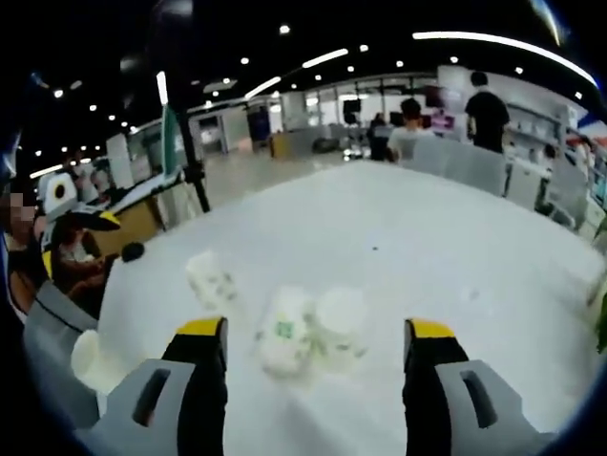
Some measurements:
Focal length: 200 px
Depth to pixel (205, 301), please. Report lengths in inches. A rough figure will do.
Roughly 10 inches.
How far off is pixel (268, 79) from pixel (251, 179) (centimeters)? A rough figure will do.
Straight line: 296 centimeters.
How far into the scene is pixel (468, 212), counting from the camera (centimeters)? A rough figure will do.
43 centimeters from the camera.
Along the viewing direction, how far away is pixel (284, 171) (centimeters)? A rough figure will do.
Around 408 centimeters.
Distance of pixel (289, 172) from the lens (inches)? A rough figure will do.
156 inches.
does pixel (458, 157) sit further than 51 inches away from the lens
No
